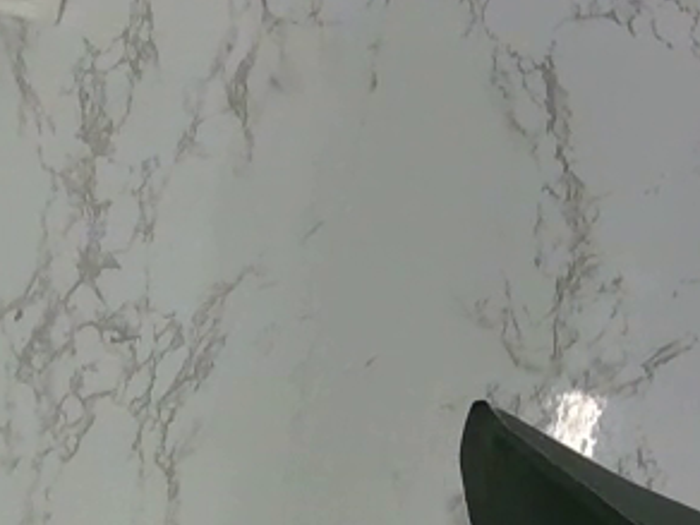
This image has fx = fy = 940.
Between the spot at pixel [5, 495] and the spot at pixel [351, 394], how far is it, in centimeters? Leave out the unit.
23.2
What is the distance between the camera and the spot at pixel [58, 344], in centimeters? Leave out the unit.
47.9
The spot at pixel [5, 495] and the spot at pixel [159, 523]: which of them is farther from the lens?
spot at pixel [5, 495]
